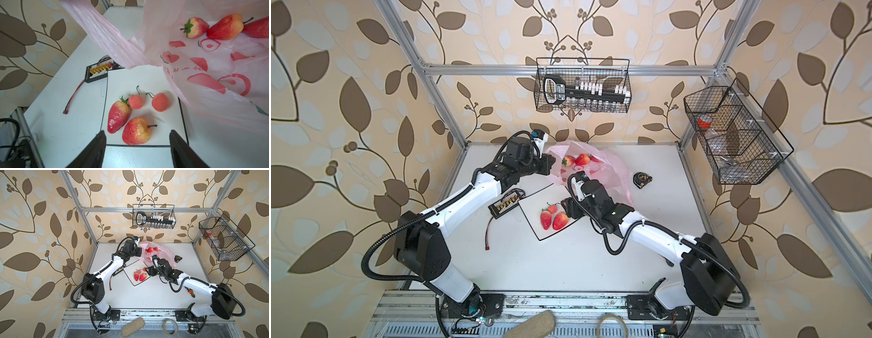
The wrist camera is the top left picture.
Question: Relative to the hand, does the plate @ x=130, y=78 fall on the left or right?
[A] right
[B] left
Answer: B

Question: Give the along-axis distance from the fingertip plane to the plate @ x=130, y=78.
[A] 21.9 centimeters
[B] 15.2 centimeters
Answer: A

